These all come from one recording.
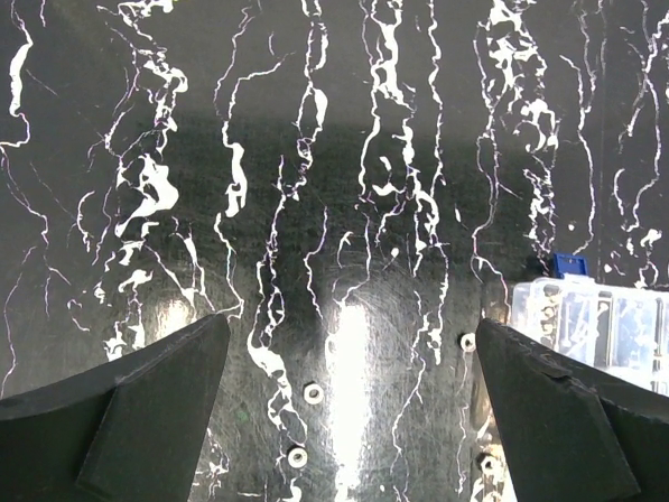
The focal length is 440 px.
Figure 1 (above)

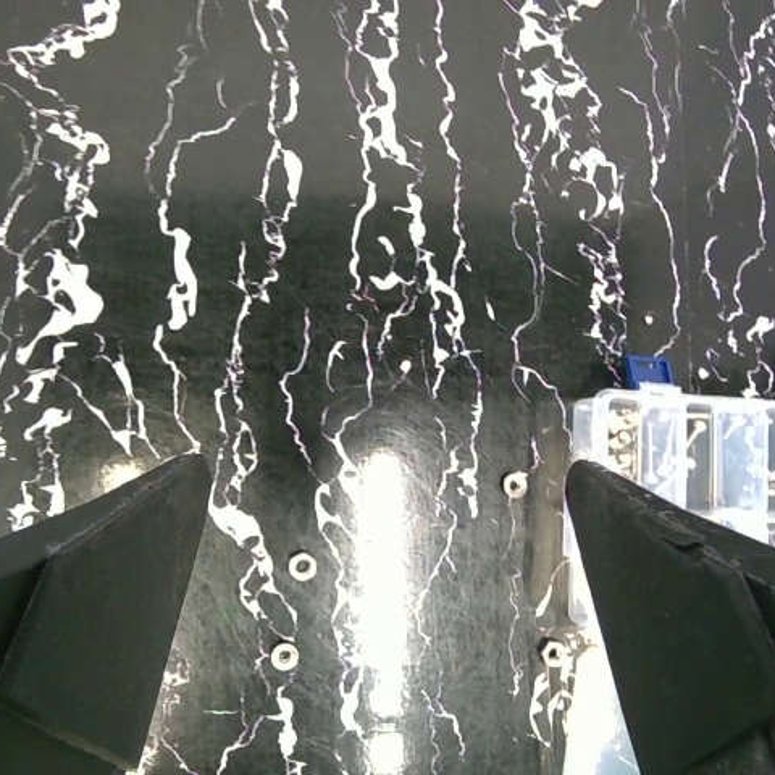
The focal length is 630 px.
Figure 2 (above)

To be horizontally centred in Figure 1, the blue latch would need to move left.
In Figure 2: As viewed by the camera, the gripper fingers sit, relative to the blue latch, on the left.
